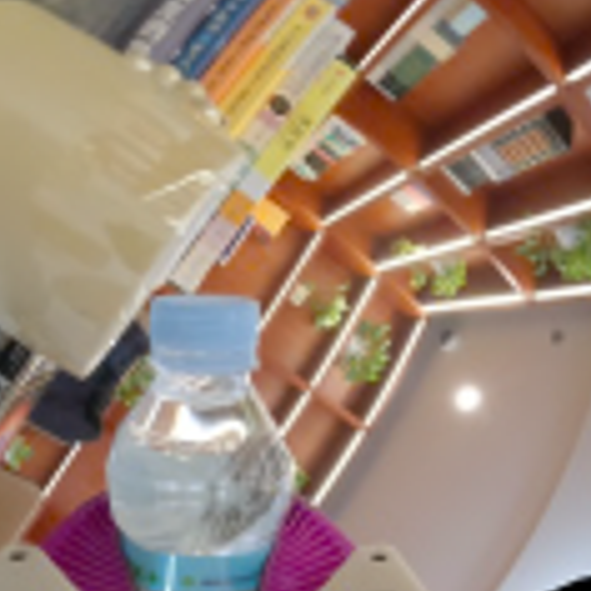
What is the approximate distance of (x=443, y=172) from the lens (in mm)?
1744

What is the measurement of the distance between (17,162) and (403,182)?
1826mm

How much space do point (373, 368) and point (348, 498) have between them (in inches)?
31.04

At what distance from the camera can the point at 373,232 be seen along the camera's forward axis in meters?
2.68

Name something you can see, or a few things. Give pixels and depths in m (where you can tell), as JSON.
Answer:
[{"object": "pale yellow translucent cup", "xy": [47, 162], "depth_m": 0.073}, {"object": "clear plastic water bottle", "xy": [197, 503]}]

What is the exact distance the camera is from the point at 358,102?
1.62 m

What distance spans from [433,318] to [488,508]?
1.30 meters

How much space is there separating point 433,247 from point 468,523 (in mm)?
1318

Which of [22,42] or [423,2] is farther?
[423,2]

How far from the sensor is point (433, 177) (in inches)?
68.03

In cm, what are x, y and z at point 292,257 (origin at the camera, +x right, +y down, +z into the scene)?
(-1.0, -22.0, 257.5)

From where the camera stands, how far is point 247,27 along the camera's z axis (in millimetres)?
204

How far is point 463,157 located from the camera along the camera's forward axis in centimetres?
158.7

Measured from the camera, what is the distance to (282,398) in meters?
2.46

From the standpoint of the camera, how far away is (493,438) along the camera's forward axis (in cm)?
188.7

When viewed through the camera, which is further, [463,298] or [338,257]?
[338,257]

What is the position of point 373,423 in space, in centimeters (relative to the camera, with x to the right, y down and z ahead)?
(47.9, 73.3, 247.6)

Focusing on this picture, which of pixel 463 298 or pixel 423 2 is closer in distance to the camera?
pixel 423 2
